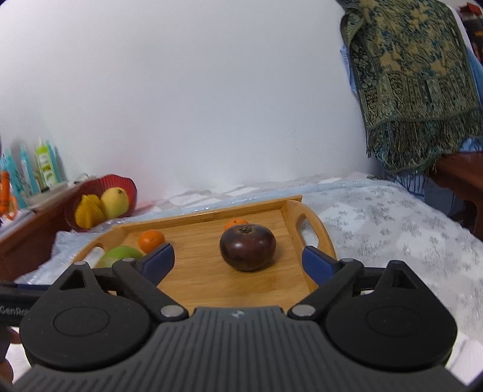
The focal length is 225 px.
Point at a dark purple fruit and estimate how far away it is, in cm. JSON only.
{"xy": [247, 248], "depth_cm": 23.7}
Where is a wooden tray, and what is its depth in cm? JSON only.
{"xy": [314, 220], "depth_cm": 27.1}
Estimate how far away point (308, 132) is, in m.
0.65
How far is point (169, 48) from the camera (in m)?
0.57
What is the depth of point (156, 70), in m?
0.60
